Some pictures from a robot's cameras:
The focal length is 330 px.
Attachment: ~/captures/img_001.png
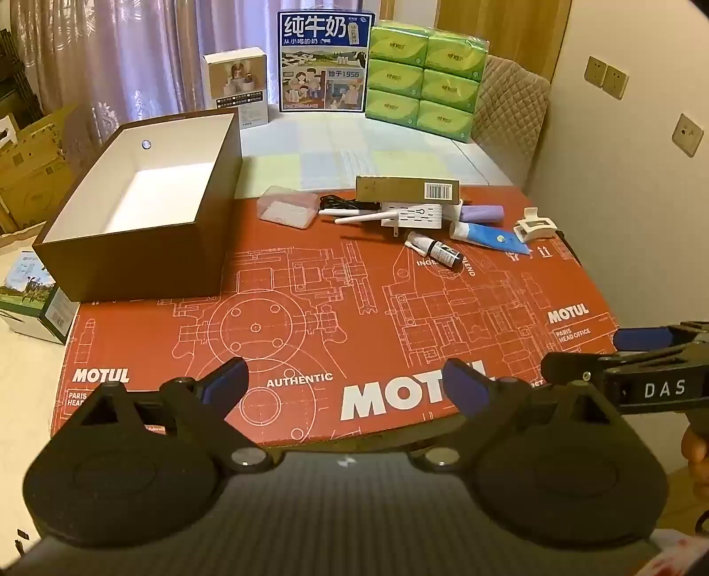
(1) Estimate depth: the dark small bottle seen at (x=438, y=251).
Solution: 44 cm or so.
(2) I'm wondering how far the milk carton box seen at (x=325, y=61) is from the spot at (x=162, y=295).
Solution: I get 66 cm.
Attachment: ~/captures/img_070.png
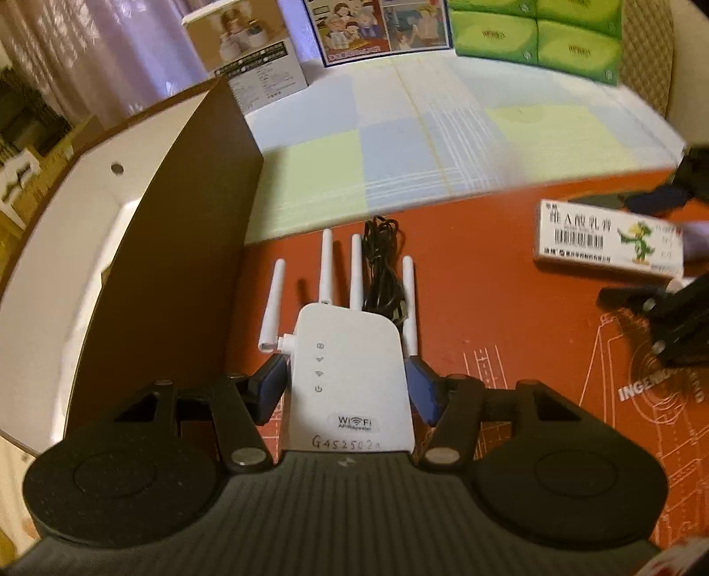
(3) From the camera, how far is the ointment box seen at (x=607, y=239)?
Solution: I'd say 17 cm.
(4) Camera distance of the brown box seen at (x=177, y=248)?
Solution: The camera is 19 cm from the brown box seen at (x=177, y=248).
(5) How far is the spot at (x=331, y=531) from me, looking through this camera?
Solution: That's 4 cm.
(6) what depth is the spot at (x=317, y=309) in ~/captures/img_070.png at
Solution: That's 16 cm.
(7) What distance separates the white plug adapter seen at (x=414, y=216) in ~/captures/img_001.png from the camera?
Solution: Roughly 44 cm.
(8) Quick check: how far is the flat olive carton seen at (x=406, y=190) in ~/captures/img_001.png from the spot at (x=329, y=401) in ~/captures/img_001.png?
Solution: Just about 29 cm.
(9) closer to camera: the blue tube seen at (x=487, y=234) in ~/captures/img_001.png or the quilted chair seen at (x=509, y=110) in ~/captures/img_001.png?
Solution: The blue tube is nearer the lens.
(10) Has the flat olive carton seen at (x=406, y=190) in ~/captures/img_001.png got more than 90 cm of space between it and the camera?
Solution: No
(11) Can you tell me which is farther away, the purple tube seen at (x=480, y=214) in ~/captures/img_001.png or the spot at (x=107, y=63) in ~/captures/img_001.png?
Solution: It would be the spot at (x=107, y=63) in ~/captures/img_001.png.
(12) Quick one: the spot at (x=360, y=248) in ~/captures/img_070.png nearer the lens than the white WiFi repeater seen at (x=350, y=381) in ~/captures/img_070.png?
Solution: No
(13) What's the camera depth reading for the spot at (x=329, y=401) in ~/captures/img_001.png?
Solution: Somewhere near 32 cm.
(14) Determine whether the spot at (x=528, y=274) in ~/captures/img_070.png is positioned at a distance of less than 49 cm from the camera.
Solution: Yes
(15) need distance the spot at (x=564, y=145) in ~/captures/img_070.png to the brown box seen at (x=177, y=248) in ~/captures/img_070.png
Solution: They're about 36 cm apart.
